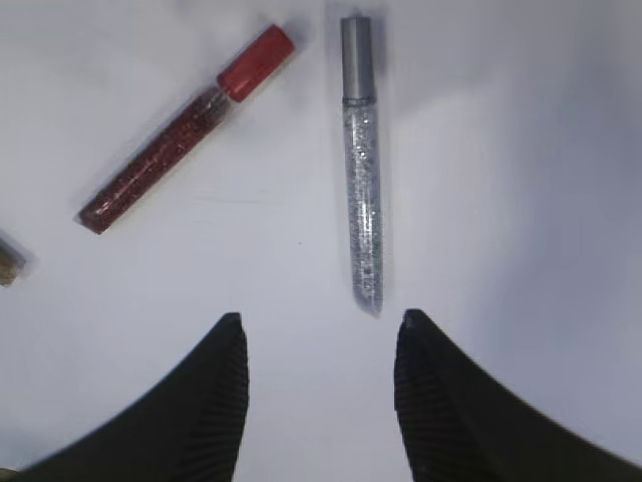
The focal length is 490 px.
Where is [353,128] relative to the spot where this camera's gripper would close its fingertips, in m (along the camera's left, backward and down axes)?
(-0.014, -0.084, -0.065)

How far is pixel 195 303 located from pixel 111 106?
4.09 inches

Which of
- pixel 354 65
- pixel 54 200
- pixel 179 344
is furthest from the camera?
pixel 179 344

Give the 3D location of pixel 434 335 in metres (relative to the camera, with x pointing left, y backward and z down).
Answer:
(-0.023, -0.103, 0.024)

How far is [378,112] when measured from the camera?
0.692 ft

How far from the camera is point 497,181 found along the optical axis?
0.704 feet

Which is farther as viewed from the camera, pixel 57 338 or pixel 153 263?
pixel 57 338

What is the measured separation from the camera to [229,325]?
4.29 inches

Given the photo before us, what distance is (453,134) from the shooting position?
21.0 centimetres

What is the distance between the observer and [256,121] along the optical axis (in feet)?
0.714

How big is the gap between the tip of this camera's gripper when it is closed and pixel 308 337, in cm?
13.9

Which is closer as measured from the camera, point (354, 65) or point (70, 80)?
point (354, 65)

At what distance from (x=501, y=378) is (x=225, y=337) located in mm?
192

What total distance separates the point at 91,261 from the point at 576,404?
256 millimetres

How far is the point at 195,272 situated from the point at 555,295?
174 millimetres

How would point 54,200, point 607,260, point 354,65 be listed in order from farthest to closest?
1. point 54,200
2. point 607,260
3. point 354,65

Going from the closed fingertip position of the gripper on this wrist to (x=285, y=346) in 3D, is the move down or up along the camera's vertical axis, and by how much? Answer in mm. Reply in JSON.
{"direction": "down", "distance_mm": 40}

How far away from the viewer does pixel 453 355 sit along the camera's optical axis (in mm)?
95

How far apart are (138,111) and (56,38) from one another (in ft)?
0.150

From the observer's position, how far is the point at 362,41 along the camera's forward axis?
0.634 ft

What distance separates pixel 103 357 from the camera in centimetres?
27.8

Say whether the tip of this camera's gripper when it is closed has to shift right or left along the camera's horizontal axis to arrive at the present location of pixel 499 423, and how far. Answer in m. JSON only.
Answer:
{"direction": "right", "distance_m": 0.027}

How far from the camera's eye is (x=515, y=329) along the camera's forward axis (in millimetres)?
239

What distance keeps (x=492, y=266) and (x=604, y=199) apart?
5.4 centimetres

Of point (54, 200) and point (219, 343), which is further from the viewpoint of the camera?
point (54, 200)

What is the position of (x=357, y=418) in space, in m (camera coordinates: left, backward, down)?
(-0.019, -0.271, 0.107)

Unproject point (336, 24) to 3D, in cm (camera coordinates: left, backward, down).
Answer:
(-0.5, -20.1, -8.0)
